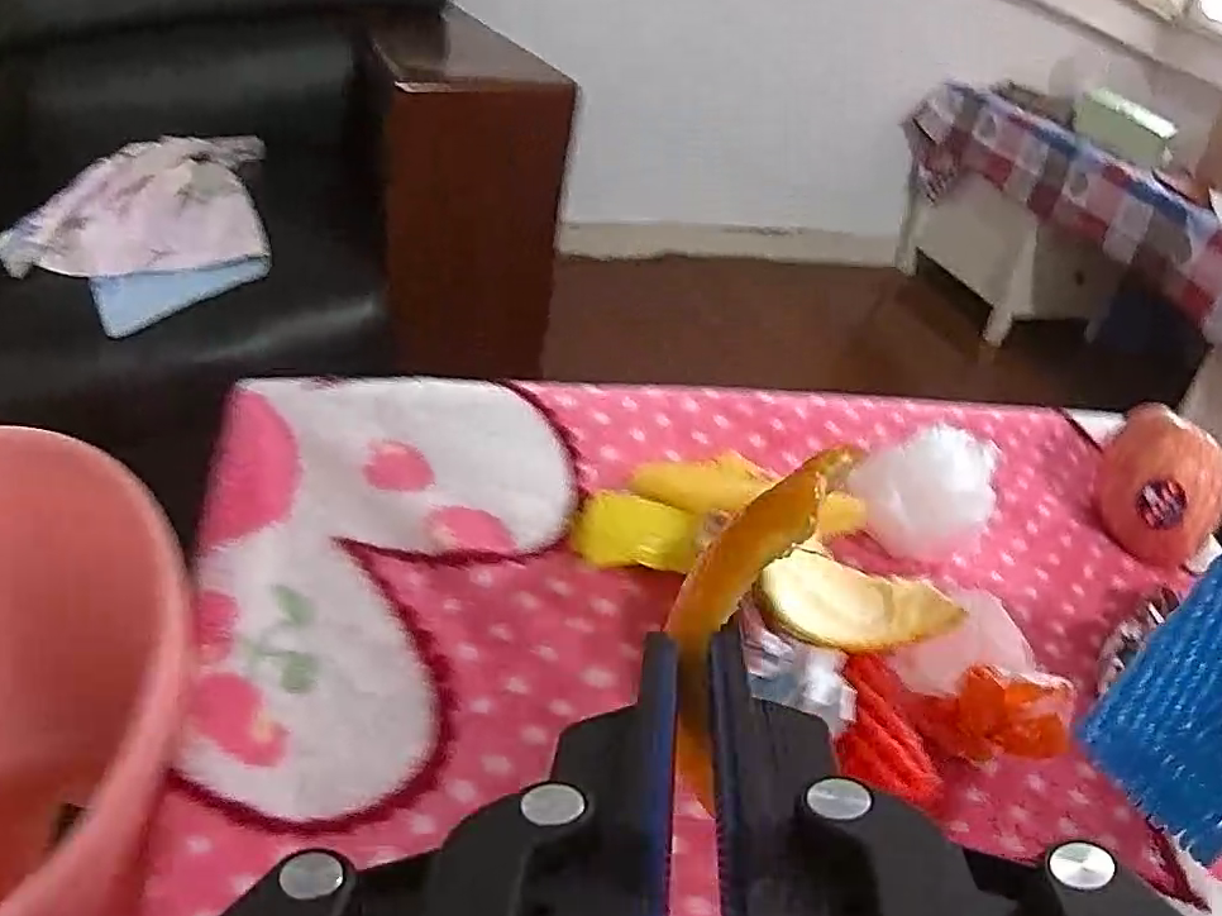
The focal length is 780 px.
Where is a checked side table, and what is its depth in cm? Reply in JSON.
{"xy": [1183, 244], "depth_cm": 122.7}
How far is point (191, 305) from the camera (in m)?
0.629
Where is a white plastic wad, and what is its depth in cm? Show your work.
Pixel: (922, 477)
Endpoints: (906, 436), (958, 552)
Size in the image = sqrt((958 - 906)^2 + (552 - 436)^2) = 127 px
Physical size ≈ 5.4 cm
Distance from the camera = focal length * physical size / size in the image = 780 * 5.4 / 127 = 33.2 cm
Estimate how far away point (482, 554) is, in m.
0.284
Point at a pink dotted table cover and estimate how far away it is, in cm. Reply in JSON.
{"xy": [499, 649], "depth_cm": 25.4}
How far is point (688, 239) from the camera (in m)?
1.734
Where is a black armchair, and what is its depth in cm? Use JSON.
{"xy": [301, 117], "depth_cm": 94.8}
